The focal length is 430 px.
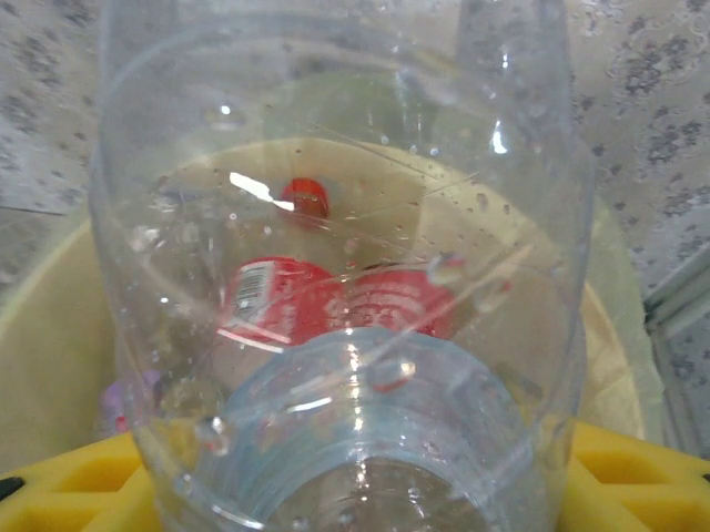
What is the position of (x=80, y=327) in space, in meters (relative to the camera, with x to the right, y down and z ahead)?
(-0.134, 0.030, 0.209)

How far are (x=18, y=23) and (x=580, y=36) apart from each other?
1.513 ft

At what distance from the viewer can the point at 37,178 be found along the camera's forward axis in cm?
52.7

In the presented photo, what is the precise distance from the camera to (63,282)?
0.644 ft

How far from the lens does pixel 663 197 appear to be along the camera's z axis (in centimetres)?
43.7

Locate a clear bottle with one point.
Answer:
(333, 222)

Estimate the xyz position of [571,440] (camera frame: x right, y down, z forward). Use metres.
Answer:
(0.037, 0.030, 0.073)

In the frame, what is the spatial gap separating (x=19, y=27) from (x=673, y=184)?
2.030 feet

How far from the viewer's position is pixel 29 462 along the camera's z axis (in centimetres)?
17.1

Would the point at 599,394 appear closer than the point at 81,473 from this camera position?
No

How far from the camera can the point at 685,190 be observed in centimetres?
42.7

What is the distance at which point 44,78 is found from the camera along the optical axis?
0.408m

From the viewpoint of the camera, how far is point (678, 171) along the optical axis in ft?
1.344

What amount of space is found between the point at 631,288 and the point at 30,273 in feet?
0.853

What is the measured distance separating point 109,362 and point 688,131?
479 millimetres

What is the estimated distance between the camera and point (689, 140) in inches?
15.06

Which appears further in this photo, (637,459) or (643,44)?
(643,44)

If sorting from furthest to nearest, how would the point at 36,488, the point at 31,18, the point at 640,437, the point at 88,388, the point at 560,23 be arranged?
the point at 31,18 → the point at 560,23 → the point at 88,388 → the point at 640,437 → the point at 36,488
